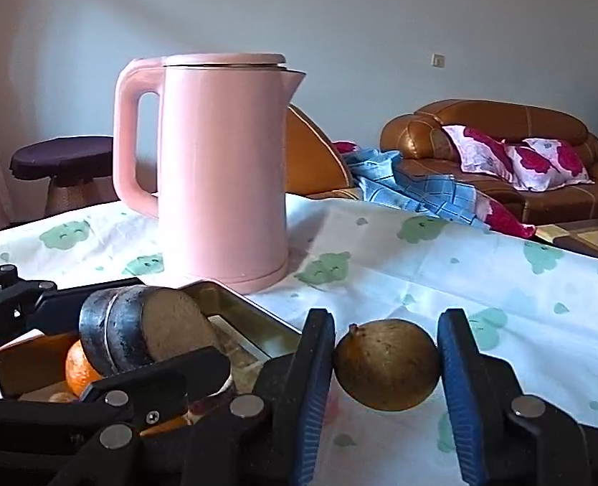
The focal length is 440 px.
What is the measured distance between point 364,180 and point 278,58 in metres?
1.039

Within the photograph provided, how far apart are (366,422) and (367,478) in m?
0.049

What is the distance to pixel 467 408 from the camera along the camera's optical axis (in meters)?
0.079

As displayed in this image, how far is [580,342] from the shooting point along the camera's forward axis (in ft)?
1.084

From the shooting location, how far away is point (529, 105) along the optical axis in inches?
114.11

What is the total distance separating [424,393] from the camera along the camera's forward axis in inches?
4.15

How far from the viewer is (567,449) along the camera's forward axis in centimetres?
5.8

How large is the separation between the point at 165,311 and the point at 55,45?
2512mm

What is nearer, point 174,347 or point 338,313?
point 174,347

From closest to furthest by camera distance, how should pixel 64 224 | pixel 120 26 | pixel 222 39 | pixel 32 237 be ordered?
pixel 32 237 → pixel 64 224 → pixel 120 26 → pixel 222 39

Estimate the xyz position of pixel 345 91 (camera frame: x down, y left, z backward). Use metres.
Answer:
(-0.942, -0.271, -2.628)

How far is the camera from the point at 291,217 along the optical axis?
1.785 feet

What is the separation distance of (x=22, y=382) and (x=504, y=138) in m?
3.015

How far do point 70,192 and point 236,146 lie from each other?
1.780 meters

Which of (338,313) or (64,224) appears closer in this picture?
(338,313)

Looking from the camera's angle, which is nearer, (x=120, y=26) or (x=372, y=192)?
(x=372, y=192)

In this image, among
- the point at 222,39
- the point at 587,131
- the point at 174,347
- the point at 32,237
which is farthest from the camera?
the point at 587,131

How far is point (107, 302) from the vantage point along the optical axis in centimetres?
15.3

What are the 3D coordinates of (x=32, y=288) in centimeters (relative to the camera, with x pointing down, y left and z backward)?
(2.1, 11.3, -16.1)

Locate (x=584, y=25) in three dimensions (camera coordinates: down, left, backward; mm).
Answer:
(-1956, -2501, -2980)

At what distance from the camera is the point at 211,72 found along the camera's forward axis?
14.30 inches

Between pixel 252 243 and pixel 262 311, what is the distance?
120mm

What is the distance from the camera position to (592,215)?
2.339m
